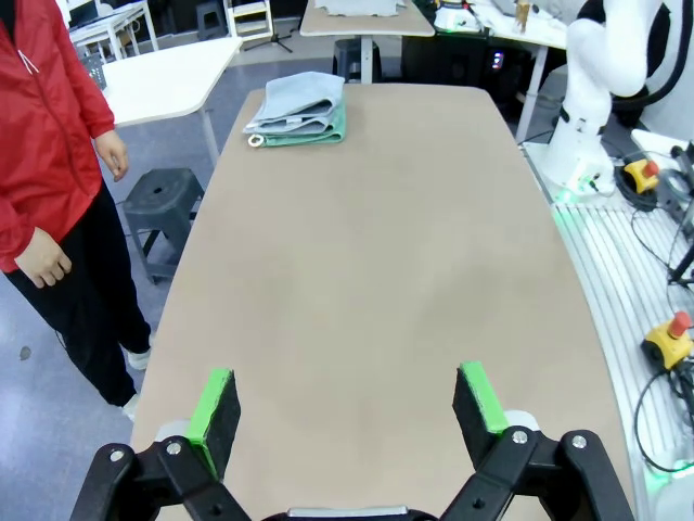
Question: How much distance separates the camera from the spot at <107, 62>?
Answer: It's 119.9 in away.

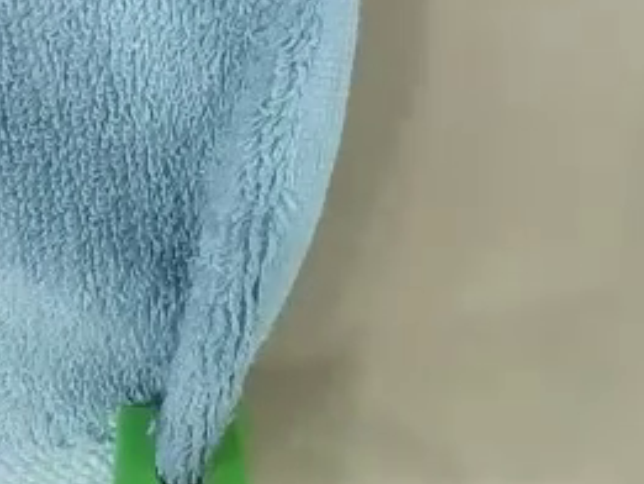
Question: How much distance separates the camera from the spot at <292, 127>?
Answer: It's 5.1 in away.

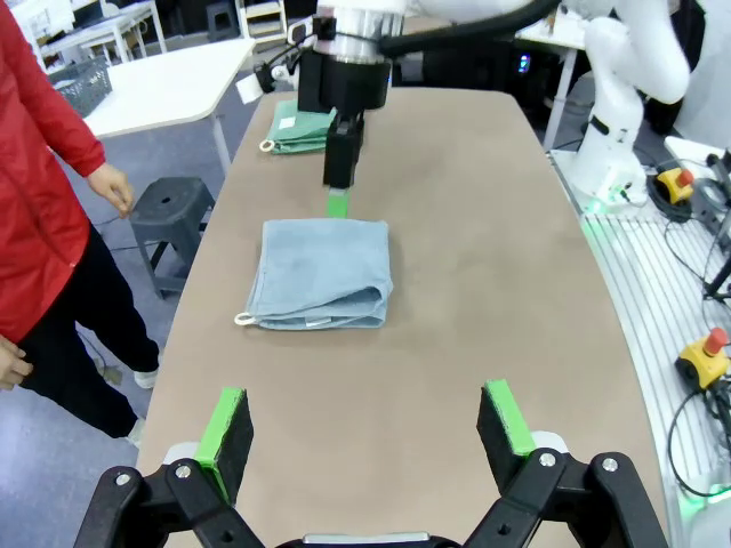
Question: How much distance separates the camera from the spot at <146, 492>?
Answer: It's 3.3 in away.

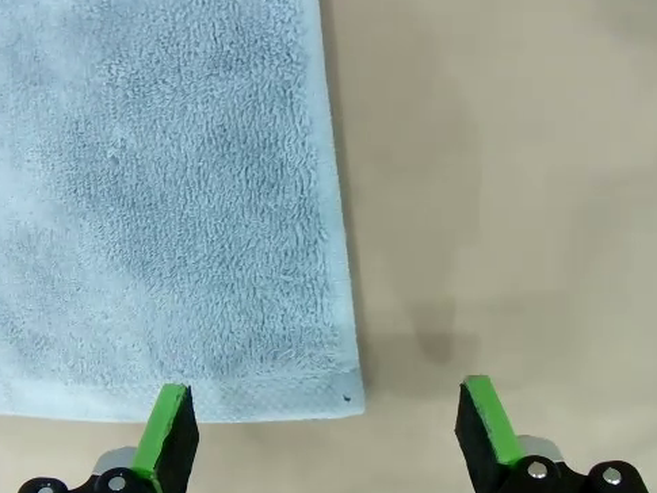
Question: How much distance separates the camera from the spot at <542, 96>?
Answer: It's 5.1 in away.

